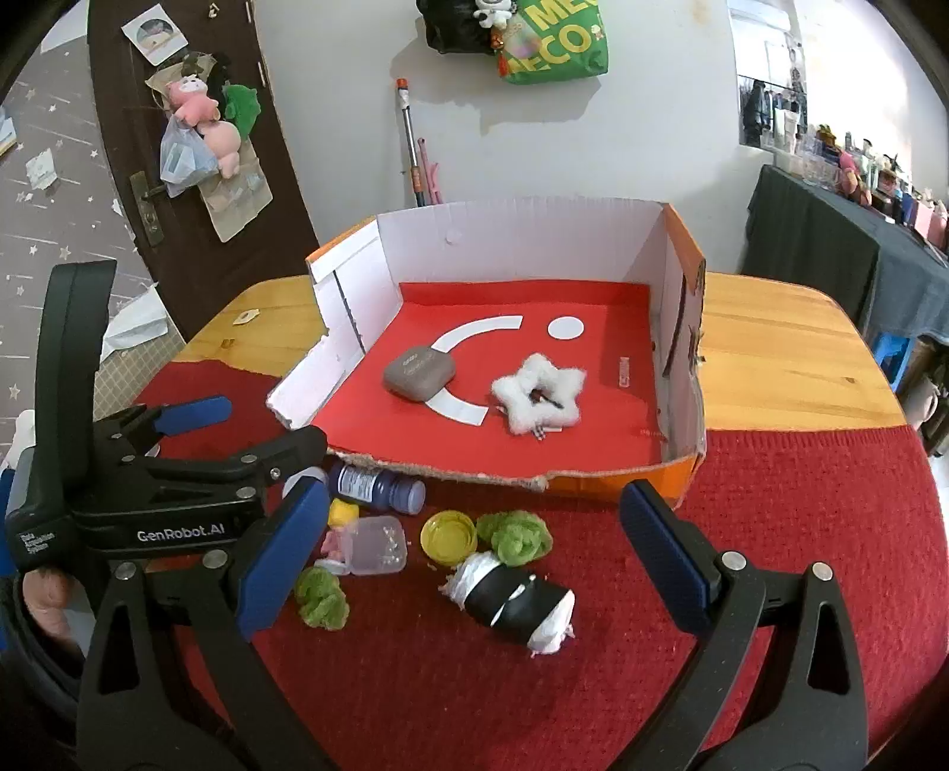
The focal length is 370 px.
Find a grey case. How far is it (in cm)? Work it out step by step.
Position in the image: (418, 370)
Edges: (395, 394), (443, 352)
Span in pixels = sqrt((443 - 395)^2 + (394 - 352)^2) = 64 px
True span: about 5.0 cm
Depth = focal length * true span / span in pixels = 370 * 5.0 / 64 = 28.9 cm
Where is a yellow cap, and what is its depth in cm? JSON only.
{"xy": [448, 537], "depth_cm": 19.0}
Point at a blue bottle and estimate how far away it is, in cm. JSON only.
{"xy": [376, 486], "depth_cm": 20.1}
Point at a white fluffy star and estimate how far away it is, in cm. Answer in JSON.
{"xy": [540, 394], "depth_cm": 25.4}
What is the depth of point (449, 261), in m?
0.351
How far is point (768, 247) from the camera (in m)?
0.844
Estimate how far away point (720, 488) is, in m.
0.177
